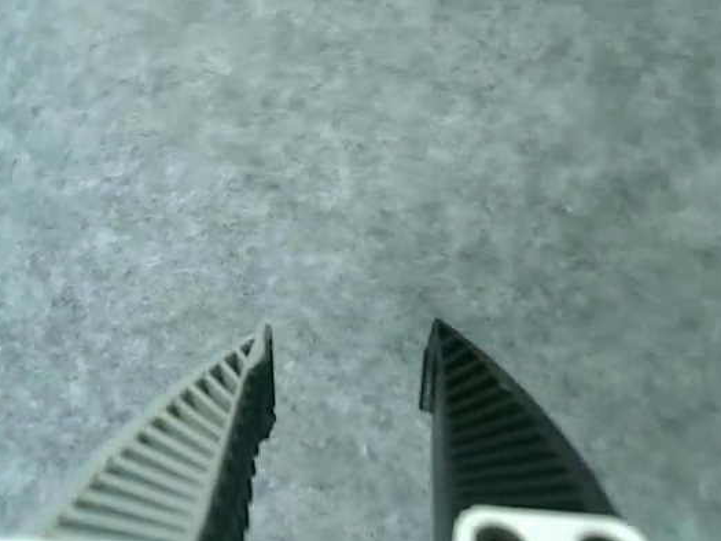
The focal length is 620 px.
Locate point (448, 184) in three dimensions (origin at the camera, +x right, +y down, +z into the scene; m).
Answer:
(0.024, -0.023, 0.167)

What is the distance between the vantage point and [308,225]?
0.561 feet

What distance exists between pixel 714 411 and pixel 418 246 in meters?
0.086

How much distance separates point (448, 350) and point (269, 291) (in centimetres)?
6.8

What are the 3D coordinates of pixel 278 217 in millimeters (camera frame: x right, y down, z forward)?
(-23, -15, 172)

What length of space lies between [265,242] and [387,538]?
0.289ft

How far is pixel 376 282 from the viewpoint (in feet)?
0.556

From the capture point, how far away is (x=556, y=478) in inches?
3.48

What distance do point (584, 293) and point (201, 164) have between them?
0.110 metres

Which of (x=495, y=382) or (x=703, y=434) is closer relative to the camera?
(x=495, y=382)

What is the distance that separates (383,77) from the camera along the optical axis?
168 millimetres

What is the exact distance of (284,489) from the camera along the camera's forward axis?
17.4cm

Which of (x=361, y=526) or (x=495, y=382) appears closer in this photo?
(x=495, y=382)

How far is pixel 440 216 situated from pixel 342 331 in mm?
41

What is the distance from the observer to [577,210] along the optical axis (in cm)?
16.3

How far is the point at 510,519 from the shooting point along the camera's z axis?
77 mm

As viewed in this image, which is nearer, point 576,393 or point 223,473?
point 223,473

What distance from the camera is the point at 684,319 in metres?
0.161

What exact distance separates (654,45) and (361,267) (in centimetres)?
9.3

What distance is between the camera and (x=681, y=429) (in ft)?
0.533

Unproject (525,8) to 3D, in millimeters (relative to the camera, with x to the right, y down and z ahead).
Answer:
(43, -68, 163)
